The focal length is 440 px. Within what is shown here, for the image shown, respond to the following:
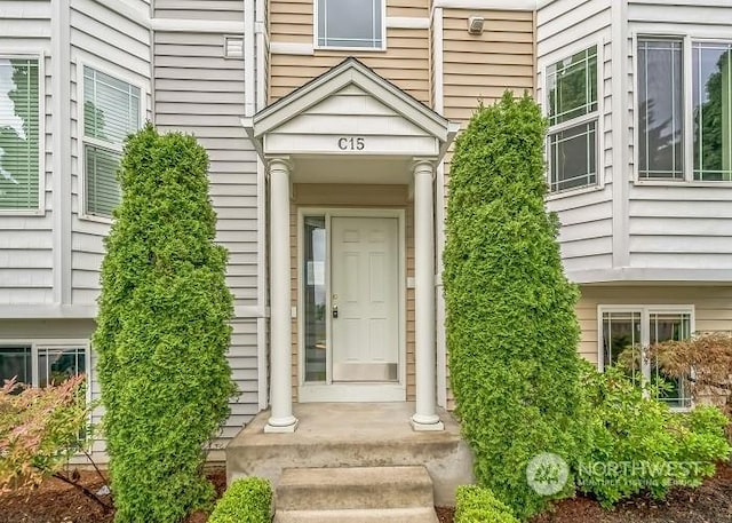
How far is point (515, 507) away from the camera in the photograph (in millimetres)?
3252

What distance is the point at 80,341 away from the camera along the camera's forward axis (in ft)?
14.3

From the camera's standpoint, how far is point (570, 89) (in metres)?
4.63

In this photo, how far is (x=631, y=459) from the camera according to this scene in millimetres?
3428

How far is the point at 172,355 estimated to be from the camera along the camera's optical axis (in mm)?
3211

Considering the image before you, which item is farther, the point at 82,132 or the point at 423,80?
the point at 423,80

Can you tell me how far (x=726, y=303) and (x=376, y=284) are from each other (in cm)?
385

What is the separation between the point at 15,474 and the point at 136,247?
1.73 m

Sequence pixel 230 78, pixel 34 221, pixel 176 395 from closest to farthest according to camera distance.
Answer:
pixel 176 395
pixel 34 221
pixel 230 78

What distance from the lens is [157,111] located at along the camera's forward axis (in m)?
4.64

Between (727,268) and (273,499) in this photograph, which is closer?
(273,499)

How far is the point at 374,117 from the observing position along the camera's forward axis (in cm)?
376

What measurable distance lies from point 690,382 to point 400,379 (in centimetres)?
281

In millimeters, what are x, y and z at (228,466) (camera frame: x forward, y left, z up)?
(3494, 1103, -1639)

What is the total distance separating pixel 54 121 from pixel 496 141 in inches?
152

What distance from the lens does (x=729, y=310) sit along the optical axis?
4.79 m

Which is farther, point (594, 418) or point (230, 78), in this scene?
point (230, 78)

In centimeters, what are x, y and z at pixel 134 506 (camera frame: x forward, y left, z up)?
(315, 167, -177)

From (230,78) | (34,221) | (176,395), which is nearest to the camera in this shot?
(176,395)

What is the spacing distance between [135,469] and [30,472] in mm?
709

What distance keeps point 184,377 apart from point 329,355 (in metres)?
2.04

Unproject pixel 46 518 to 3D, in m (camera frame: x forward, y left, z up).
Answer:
(3.40, 2.49, -2.00)

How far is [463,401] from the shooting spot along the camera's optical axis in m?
3.50
